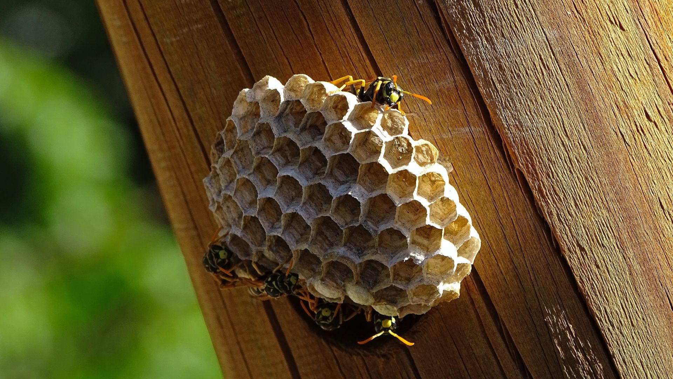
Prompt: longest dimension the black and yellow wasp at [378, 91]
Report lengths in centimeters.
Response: 1.6 centimetres

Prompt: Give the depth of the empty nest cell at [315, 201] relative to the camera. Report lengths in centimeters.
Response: 12.3 centimetres

